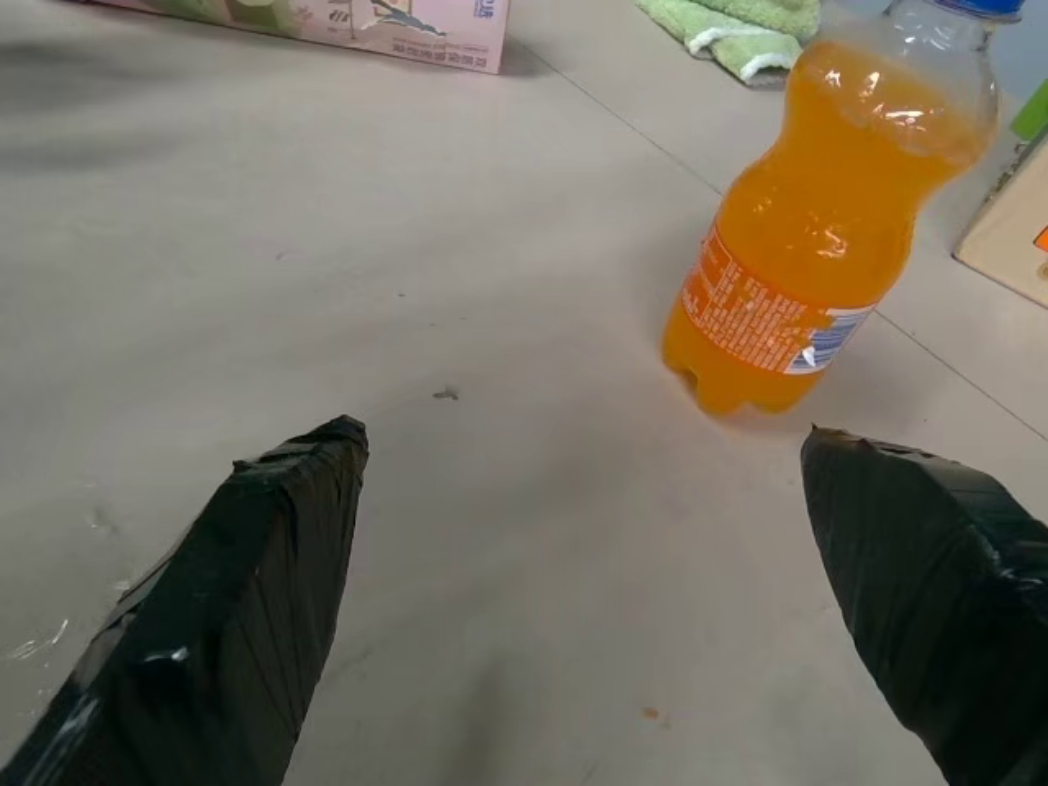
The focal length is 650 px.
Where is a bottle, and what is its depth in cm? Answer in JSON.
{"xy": [893, 90], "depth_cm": 16.4}
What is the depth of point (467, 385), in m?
0.222
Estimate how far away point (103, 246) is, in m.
0.233
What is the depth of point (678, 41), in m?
0.476
